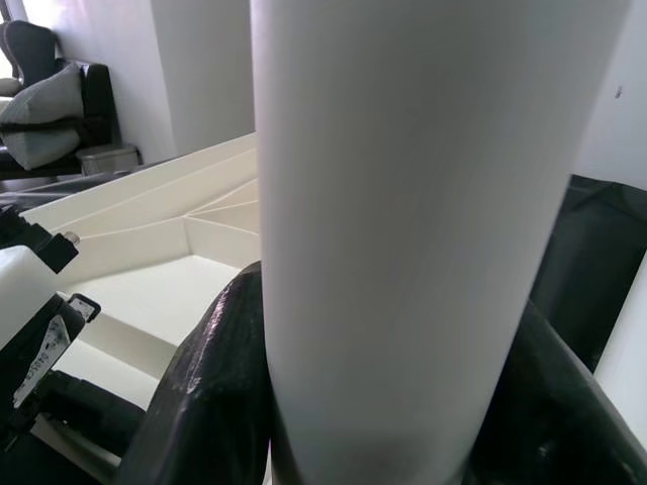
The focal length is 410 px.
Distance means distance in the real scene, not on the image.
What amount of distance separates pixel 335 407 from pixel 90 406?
184 mm

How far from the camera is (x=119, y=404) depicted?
198mm

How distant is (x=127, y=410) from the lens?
0.198 m

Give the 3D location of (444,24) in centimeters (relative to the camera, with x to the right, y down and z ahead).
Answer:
(1.3, -2.3, 4.4)

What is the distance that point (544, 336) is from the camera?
6.0 centimetres

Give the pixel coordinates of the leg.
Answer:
(425, 221)

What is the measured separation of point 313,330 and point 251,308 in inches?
0.62

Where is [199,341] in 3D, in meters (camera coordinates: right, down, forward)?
(-0.018, 0.016, 0.060)

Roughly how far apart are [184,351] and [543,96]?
0.193 feet

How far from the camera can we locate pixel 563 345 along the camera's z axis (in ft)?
0.198

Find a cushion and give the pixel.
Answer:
[41,102]

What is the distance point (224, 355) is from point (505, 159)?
0.149 ft

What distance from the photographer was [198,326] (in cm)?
6.5

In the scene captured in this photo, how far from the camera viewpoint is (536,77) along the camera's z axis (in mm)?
47

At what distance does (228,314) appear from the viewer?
64 millimetres

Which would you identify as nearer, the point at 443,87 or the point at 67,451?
the point at 443,87

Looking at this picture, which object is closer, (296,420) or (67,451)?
(296,420)

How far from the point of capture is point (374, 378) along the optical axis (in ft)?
0.173
